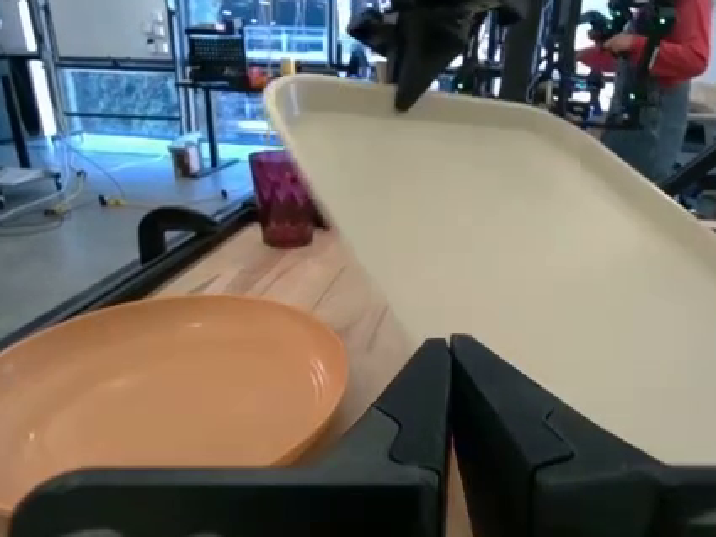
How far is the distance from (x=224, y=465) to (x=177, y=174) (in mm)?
4235

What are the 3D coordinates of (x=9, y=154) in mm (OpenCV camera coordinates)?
(-2578, -852, 4200)

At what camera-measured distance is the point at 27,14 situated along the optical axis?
13.701ft

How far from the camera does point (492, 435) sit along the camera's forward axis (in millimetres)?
73

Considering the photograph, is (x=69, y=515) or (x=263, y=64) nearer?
(x=69, y=515)

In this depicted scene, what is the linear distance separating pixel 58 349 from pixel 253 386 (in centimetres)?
14.3

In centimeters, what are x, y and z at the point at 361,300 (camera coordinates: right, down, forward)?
(0.5, 3.2, 55.5)

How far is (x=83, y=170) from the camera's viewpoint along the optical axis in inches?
169.64

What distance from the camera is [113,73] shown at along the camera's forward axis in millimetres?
4532

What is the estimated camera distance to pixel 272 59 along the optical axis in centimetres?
407.8

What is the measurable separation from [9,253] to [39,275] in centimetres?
41.0

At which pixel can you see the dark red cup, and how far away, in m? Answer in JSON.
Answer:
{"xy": [282, 196], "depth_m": 0.681}

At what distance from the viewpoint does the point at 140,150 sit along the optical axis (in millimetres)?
4726

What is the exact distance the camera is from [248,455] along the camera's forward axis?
0.34 metres

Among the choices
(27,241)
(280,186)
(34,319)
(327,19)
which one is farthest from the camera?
(327,19)

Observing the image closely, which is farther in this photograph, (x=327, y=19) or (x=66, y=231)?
(x=327, y=19)

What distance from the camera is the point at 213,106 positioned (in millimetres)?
4473

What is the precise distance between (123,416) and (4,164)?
4532 mm
